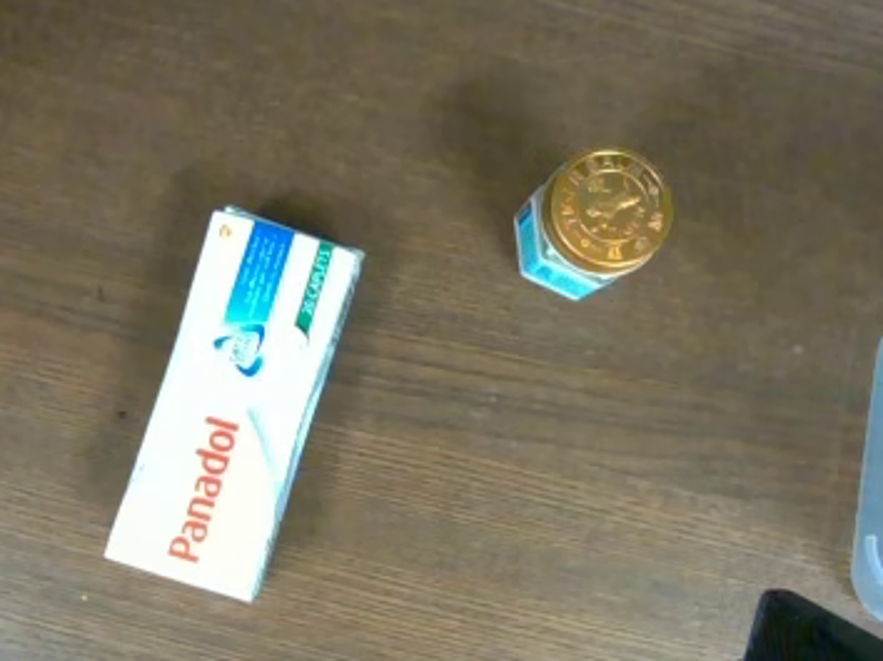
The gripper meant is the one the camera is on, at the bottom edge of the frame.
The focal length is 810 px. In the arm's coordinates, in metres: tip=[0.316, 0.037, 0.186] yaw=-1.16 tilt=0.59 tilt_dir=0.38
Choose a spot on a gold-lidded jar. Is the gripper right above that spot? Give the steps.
Gold-lidded jar: pixel (594, 218)
Where the gripper would land: (346, 519)
Offset right in the picture ≈ 0.076 m
Offset up in the picture ≈ 0.097 m
Picture right, in the arm's axes = (cos(yaw), sin(yaw)) = (cos(-1.16), sin(-1.16)) = (0.399, -0.917)
Picture up, in the arm's axes = (-sin(yaw), cos(yaw)) = (0.917, 0.399)
Move = offset right × picture right + offset up × picture up = 0.076 × (0.399, -0.917) + 0.097 × (0.917, 0.399) = (0.119, -0.031) m
Target = tip + move = (0.316, 0.037) + (0.119, -0.031) = (0.435, 0.006) m
Length of the move = √(0.119² + (-0.031)²) = 0.123 m
Lined up (within 0.02 m)? 0.123 ≥ 0.02, so no
